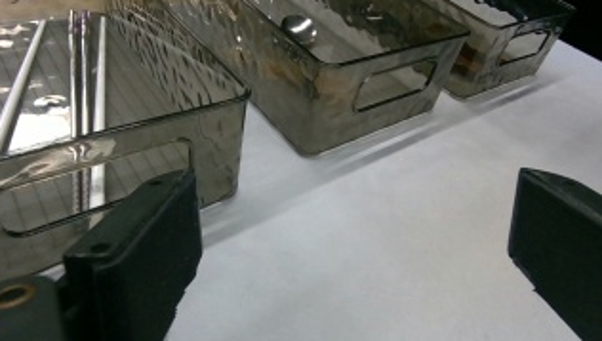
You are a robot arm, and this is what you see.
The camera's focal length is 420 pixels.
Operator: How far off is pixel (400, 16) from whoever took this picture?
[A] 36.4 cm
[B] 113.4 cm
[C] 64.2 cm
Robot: A
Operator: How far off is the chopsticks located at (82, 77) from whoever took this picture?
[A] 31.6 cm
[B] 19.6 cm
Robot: A
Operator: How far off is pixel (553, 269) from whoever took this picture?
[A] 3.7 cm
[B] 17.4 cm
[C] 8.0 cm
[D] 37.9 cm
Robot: C
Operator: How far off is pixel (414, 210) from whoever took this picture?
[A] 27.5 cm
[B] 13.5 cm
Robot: A
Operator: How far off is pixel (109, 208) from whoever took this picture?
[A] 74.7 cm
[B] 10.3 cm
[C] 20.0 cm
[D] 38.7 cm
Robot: C
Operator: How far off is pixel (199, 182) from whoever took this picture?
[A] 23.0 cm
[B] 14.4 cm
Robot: A
